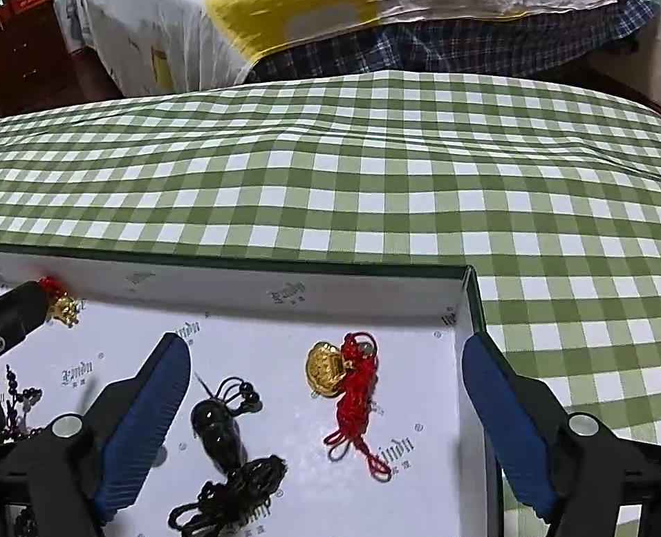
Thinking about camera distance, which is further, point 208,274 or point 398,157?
point 398,157

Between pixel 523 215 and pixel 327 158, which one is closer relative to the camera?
pixel 523 215

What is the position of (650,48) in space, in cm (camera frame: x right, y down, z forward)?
(113.4, -73.8, 102.8)

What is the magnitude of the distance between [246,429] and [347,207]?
5.33 inches

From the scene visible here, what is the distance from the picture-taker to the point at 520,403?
8.4cm

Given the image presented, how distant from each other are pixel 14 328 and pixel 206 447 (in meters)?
0.084

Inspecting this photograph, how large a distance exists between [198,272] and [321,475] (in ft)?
0.331

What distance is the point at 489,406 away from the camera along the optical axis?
0.097 meters

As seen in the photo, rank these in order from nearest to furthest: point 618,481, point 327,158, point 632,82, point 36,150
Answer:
point 618,481
point 327,158
point 36,150
point 632,82

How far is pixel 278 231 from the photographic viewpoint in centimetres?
23.4

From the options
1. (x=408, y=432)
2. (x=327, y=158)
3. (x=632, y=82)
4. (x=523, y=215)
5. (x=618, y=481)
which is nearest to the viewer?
(x=618, y=481)

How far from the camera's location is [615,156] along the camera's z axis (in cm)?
29.3

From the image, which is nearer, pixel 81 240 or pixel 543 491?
pixel 543 491

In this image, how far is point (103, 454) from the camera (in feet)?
0.227

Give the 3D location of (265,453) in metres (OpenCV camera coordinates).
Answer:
(-0.025, 0.073, 0.156)

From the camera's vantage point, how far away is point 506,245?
0.217 metres

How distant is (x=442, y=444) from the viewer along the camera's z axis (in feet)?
0.503

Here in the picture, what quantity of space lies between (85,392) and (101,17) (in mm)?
1164

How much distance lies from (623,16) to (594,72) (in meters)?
0.463

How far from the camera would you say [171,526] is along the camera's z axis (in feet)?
0.419

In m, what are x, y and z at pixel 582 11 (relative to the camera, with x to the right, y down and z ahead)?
(0.594, -0.581, 0.728)

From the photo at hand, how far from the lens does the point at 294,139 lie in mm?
275

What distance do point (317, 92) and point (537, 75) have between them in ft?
2.265
